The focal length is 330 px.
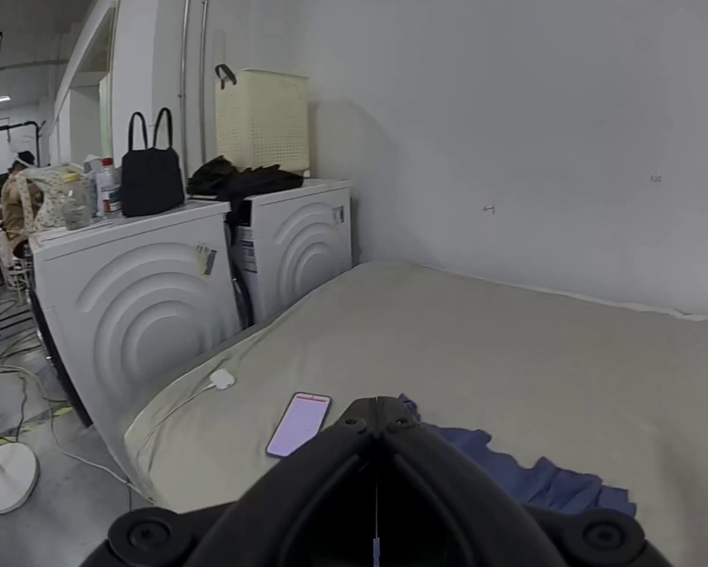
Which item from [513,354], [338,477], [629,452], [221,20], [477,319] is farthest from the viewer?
[221,20]

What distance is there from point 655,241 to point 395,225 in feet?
3.650

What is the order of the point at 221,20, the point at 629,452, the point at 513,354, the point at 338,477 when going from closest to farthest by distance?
the point at 338,477 < the point at 629,452 < the point at 513,354 < the point at 221,20

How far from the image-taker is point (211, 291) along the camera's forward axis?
3.028ft

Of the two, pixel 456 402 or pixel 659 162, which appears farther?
pixel 659 162

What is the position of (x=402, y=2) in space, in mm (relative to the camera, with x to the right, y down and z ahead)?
(195, -1232, 1075)

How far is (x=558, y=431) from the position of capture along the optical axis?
0.485 meters

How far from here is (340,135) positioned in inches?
58.89

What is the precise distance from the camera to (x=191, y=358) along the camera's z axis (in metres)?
0.893

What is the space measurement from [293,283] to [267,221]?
270 mm

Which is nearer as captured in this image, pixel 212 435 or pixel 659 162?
pixel 212 435

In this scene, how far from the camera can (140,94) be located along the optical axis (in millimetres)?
1368

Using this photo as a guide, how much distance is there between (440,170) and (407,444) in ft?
4.392

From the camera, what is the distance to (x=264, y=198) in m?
1.013

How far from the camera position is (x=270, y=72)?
116.2cm

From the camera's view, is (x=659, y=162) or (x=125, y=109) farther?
(x=125, y=109)

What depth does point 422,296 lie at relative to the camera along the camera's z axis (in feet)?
3.389

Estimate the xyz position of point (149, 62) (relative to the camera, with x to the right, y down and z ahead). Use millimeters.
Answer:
(-1108, -1124, 1249)

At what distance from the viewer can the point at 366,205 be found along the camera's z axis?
1.540m

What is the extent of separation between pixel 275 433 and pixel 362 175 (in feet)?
4.084

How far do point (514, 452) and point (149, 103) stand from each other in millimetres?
2000

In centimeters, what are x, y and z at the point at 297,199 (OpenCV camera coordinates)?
(-20.5, -29.9, 113.9)

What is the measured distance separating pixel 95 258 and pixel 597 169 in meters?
1.547
